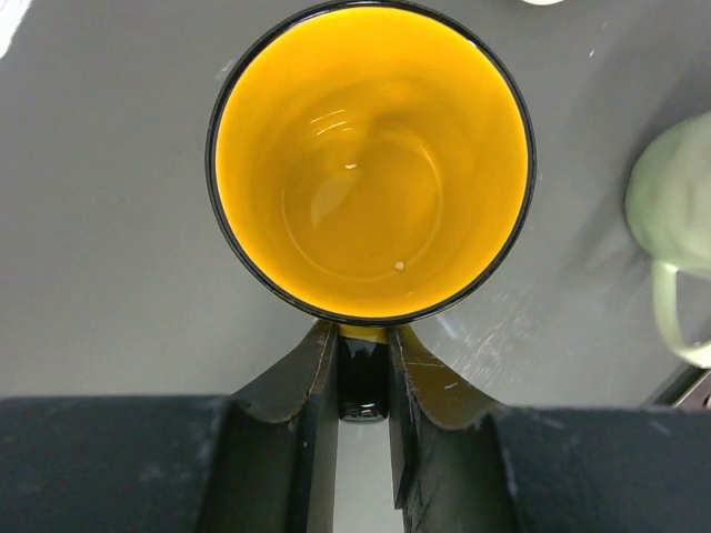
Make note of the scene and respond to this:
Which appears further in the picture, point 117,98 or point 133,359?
point 133,359

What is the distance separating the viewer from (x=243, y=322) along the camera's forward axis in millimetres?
243

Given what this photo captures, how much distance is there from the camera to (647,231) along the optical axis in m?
0.224

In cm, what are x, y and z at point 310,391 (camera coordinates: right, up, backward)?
(-0.9, -2.3, -8.1)

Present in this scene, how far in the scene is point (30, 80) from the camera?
217 mm

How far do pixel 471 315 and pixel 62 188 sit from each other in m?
0.232

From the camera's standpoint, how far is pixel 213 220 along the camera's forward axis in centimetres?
23.3

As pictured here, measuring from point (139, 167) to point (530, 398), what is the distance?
0.842ft

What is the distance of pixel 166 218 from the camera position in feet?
0.759

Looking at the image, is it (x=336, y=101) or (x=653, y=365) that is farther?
(x=653, y=365)

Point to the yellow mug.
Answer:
[367, 167]

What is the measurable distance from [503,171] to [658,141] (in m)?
0.153

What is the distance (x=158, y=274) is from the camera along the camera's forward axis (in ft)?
0.775

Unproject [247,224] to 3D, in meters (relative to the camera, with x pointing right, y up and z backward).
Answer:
(-0.031, 0.012, -0.119)

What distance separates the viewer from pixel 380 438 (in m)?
0.259

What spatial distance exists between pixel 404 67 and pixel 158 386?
0.217m

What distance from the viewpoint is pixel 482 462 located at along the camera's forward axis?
0.035 meters
